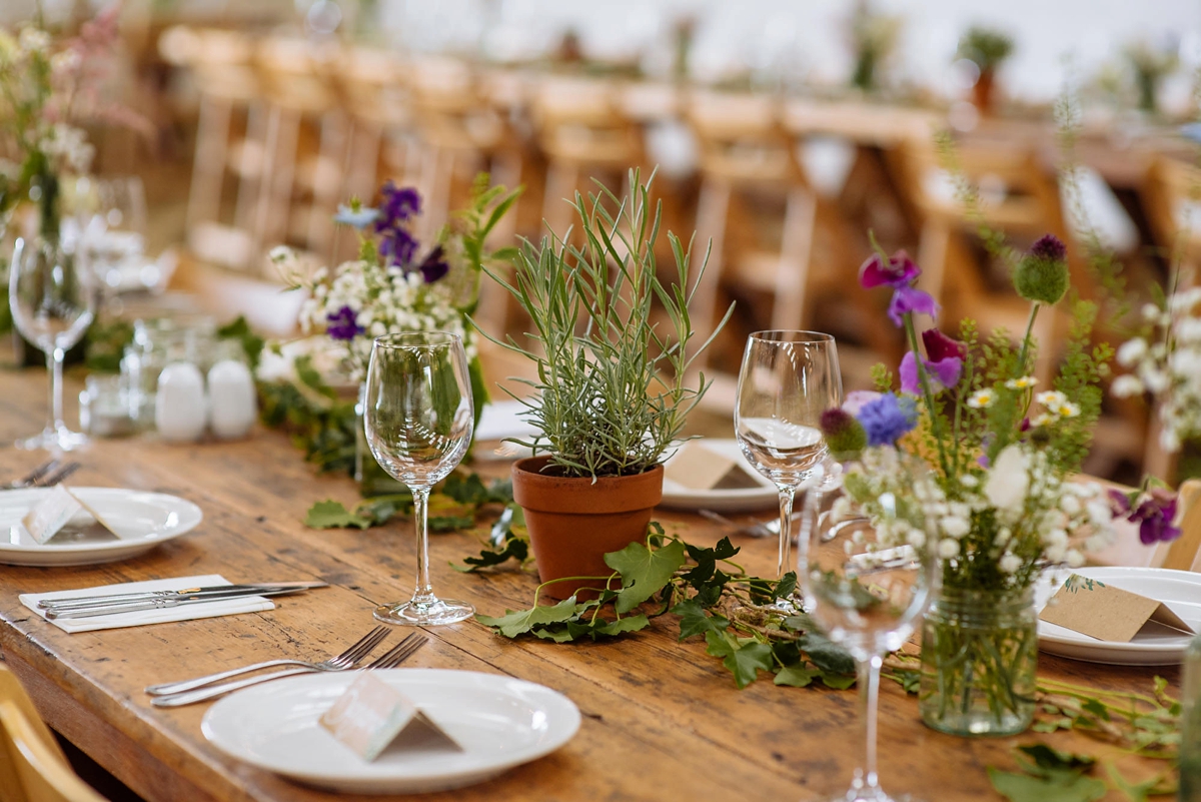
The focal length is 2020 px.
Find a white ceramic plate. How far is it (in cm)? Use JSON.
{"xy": [438, 694], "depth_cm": 128.8}
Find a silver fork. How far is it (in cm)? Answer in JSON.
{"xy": [253, 681], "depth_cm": 132.2}
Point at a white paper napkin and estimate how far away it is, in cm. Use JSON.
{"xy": [149, 615], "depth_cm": 145.1}
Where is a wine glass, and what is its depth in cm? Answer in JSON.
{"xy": [419, 442], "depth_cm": 143.2}
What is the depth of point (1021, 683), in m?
1.265
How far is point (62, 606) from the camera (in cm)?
146.2
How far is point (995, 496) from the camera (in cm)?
123.0
